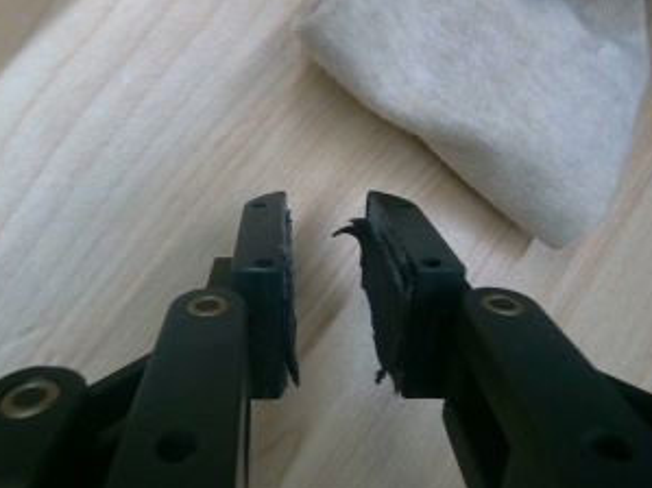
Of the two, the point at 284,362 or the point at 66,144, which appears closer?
the point at 284,362

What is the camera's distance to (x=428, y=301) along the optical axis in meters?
0.074

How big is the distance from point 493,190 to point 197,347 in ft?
0.302

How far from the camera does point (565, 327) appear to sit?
13.2 cm

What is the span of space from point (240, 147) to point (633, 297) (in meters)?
0.116

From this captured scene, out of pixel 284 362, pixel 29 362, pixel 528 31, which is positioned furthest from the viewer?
pixel 528 31

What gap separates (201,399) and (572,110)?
116 mm

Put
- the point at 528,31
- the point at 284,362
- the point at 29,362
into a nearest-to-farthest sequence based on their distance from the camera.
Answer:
1. the point at 284,362
2. the point at 29,362
3. the point at 528,31

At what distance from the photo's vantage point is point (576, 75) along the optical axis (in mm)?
127

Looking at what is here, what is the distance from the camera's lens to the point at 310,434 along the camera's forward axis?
11.4cm

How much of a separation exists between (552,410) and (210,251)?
8.4cm

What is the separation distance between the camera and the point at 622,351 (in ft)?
0.440

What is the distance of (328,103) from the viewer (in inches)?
5.02

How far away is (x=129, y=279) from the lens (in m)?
0.110

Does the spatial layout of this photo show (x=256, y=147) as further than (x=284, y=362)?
Yes

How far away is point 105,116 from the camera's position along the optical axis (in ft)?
0.377

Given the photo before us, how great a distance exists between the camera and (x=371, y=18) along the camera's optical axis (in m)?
0.113

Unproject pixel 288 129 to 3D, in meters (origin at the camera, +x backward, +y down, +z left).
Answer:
(-0.124, -0.030, 0.010)

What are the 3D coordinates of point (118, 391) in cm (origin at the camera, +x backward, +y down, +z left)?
(-6.5, 2.1, 3.0)

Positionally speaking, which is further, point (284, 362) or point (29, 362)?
point (29, 362)

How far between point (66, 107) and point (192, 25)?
1.56 inches

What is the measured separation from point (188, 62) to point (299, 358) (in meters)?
0.082

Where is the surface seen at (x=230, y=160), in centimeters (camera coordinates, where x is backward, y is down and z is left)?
(-12.0, -2.2, 2.5)
